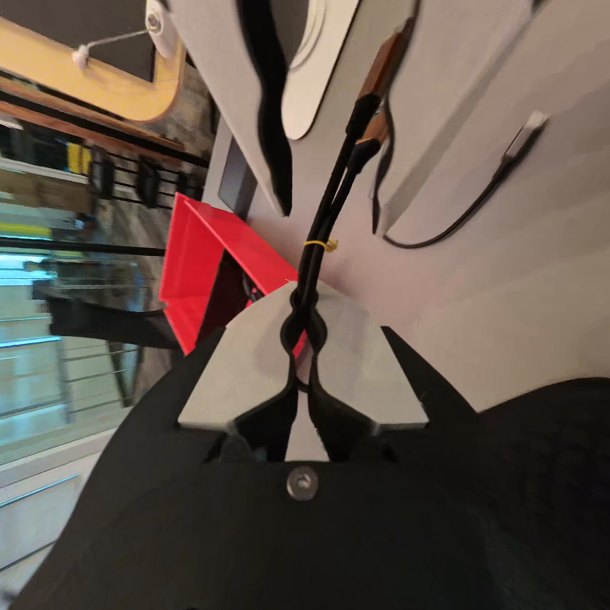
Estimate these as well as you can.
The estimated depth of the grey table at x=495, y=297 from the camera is 0.211 m.
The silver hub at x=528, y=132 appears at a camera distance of 0.185 m.
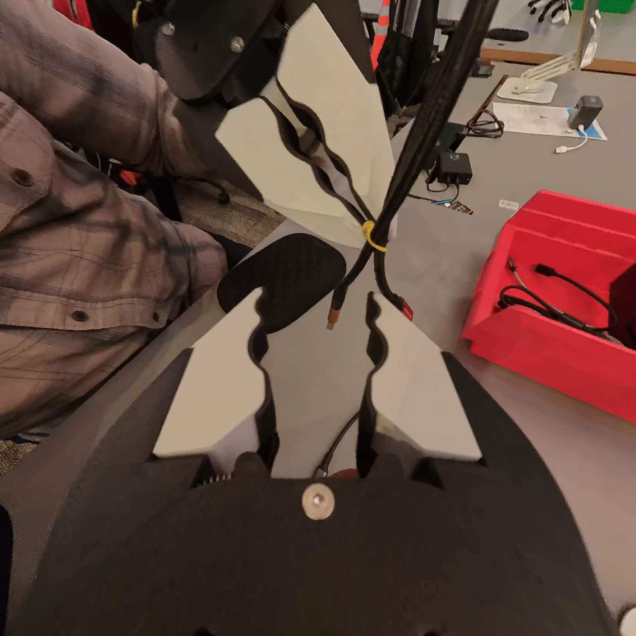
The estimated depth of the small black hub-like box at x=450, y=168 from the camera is 0.614 m.
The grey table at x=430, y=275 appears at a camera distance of 0.392 m.
